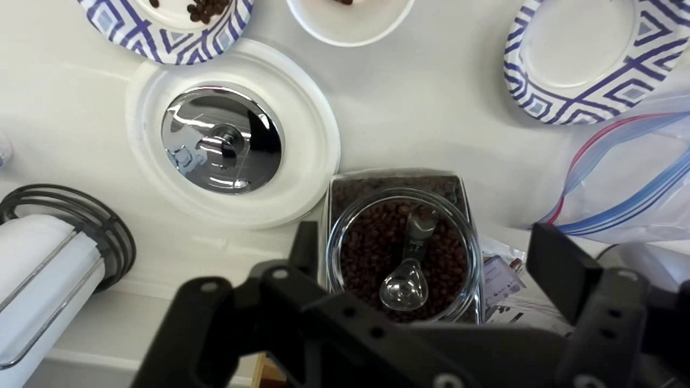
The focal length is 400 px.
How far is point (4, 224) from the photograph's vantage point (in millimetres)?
437

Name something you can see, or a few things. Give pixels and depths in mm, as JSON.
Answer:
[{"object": "ladle", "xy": [404, 289], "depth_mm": 334}]

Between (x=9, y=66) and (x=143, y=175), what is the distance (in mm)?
160

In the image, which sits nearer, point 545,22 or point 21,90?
point 545,22

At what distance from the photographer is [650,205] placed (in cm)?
35.7

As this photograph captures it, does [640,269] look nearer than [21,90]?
No

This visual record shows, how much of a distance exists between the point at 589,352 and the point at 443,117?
1.185 ft

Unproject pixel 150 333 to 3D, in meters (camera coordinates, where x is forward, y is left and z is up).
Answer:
(0.553, 0.276, -0.193)

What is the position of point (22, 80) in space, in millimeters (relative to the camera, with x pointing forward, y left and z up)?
(403, 331, 118)

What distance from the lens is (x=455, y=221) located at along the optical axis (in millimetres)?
344

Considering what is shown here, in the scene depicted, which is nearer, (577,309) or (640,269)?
(577,309)

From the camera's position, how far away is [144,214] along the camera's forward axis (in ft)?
1.630

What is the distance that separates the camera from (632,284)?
111 mm

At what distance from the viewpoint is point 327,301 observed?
0.313 ft

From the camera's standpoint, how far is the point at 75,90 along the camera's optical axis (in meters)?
0.407

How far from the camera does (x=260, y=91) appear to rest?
15.94 inches

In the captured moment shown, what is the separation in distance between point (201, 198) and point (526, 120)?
0.374 meters

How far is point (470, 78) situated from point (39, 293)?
47.7 centimetres
